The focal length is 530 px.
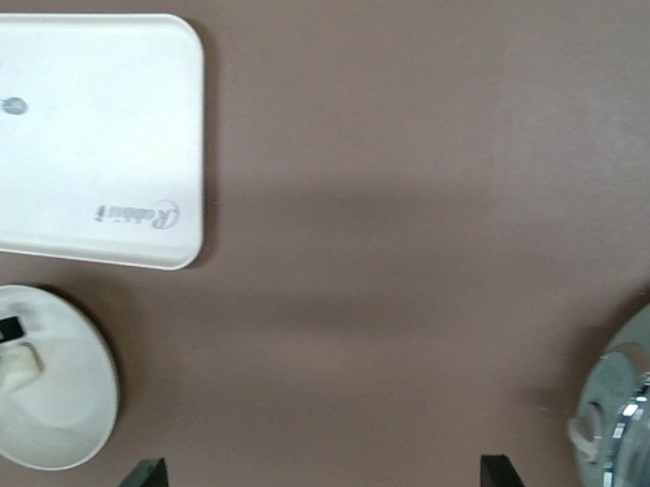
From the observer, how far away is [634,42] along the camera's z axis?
0.372 m

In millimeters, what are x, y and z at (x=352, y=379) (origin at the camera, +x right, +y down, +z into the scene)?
(26, 124, 472)

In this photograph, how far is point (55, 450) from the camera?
0.562m

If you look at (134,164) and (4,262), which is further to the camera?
(4,262)

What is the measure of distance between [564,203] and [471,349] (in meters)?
0.141

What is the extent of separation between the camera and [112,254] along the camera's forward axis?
520 millimetres

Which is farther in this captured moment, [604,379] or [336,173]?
[336,173]

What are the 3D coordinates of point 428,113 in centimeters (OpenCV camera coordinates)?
(8.2, -10.3, 42.1)

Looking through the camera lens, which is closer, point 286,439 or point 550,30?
point 550,30

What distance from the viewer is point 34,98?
52.0 centimetres

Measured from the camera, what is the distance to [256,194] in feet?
1.551

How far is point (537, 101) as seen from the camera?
1.300 ft

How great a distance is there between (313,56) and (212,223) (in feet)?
0.557

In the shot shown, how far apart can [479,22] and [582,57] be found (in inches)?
3.16

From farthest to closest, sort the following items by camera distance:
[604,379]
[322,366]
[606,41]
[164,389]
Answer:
[164,389]
[322,366]
[606,41]
[604,379]

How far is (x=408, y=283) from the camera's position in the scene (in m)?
0.444

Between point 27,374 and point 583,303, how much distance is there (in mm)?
528

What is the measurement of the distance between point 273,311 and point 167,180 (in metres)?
0.153

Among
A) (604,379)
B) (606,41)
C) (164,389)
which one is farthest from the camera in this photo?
(164,389)

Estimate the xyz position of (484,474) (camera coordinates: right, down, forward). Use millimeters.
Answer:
(42, 61, 134)

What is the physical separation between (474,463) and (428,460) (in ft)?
0.135

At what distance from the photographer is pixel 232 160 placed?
0.474 metres

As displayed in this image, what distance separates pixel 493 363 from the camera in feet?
1.419
